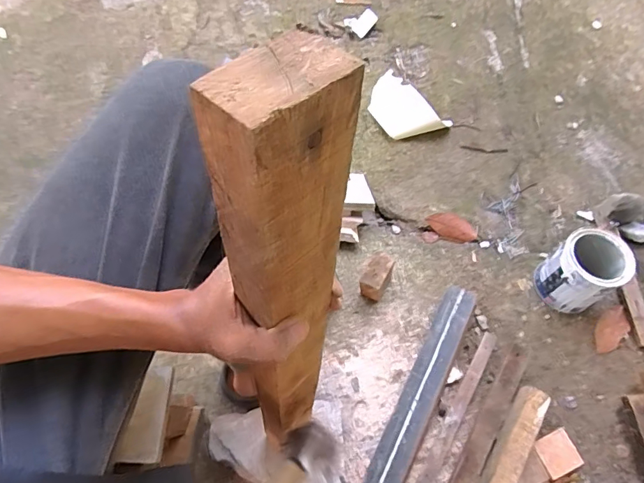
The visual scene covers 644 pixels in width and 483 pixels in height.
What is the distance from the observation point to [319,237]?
250mm

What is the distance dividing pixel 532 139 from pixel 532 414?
2.019ft

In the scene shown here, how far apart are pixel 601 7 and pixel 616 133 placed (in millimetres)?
431

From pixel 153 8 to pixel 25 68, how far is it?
1.110 feet

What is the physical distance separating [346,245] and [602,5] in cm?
100.5

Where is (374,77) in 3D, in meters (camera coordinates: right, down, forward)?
(0.125, -0.391, 1.070)

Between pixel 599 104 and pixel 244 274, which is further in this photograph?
pixel 599 104

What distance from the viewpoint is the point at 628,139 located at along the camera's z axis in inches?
39.85

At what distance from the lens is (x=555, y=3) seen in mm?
1204

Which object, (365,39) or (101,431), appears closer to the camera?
(101,431)

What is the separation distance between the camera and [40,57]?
3.430 ft

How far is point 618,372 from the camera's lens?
2.571 feet

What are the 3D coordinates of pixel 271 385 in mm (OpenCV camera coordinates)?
(-44, 126, 394)

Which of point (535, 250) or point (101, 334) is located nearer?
point (101, 334)

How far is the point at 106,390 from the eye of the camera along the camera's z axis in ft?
1.18

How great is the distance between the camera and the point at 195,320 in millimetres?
323

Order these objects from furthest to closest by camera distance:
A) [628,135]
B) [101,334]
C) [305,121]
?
[628,135], [101,334], [305,121]

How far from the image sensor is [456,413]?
0.72 m

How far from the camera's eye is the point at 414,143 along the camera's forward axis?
100.0 cm

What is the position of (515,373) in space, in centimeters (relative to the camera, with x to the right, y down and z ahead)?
(31.2, 21.3, 72.5)

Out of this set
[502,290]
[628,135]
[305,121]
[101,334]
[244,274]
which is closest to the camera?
[305,121]

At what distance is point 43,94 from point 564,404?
1.23 meters

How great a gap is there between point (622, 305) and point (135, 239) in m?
0.86
